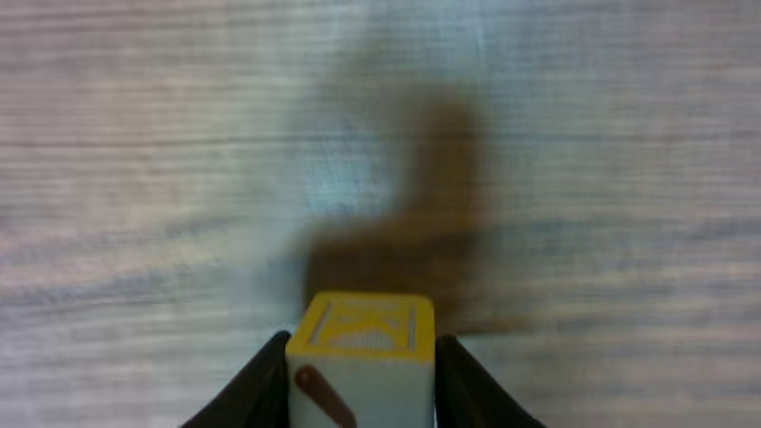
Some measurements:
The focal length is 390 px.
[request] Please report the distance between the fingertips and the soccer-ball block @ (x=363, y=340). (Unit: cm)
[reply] Roughly 1.5cm.
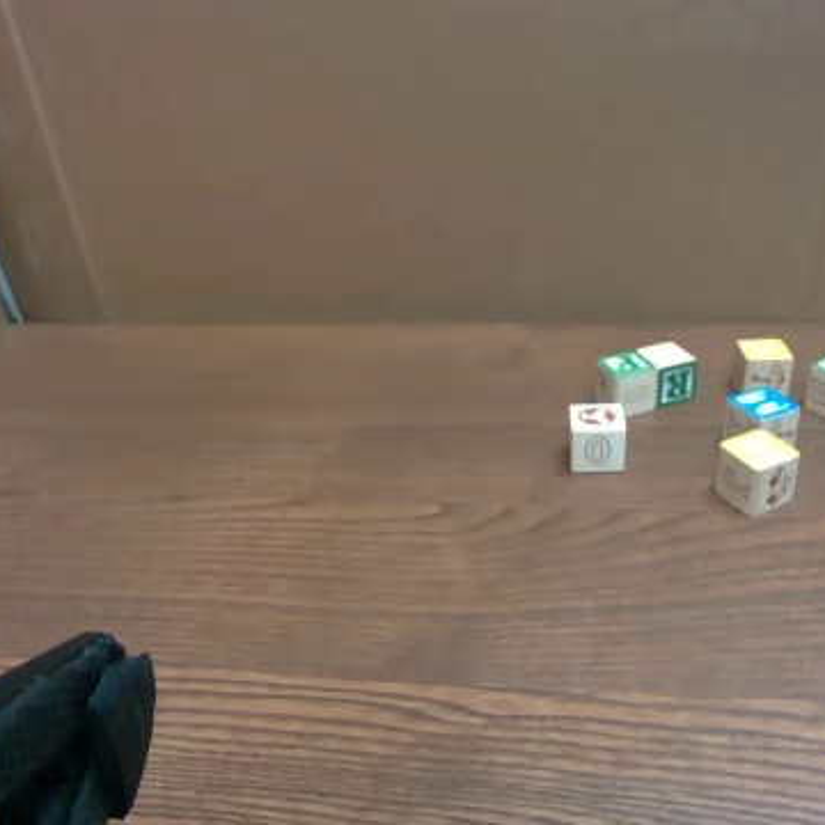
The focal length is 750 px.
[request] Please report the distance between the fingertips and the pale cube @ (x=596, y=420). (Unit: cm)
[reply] Roughly 33.3cm.
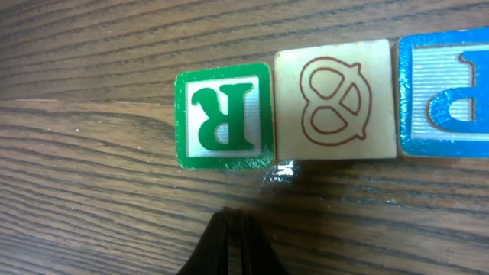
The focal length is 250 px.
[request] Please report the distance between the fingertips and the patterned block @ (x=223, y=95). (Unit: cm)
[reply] Roughly 5.2cm.
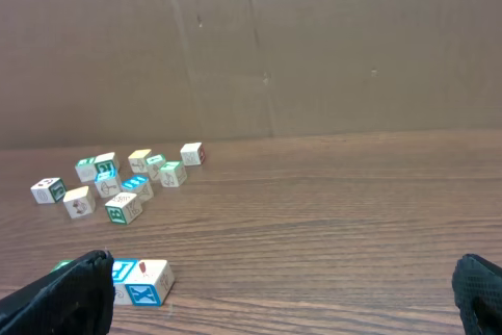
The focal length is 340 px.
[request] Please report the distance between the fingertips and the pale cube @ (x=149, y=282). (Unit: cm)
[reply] Roughly 27.1cm.
